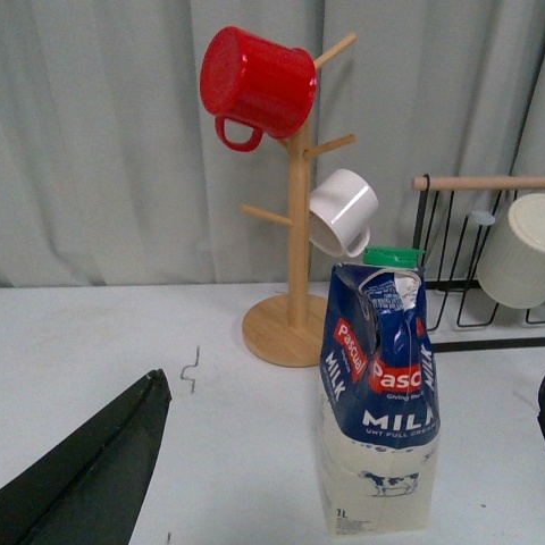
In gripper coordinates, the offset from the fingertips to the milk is 3 centimeters to the right, 10 centimeters down and 10 centimeters forward.
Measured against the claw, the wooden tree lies left.
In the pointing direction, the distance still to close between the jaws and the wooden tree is 33 centimeters.
